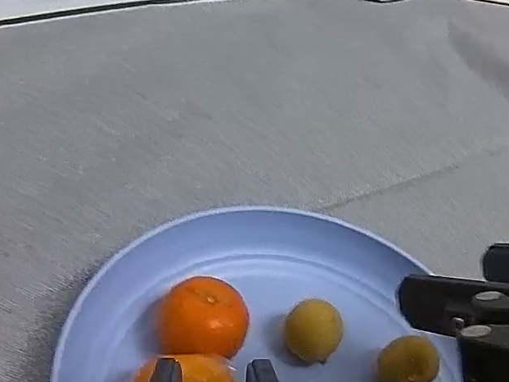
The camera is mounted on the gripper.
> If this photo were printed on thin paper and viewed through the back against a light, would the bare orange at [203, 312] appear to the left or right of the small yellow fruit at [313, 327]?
Right.
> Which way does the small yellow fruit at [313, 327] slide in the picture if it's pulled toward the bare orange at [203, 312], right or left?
Left.
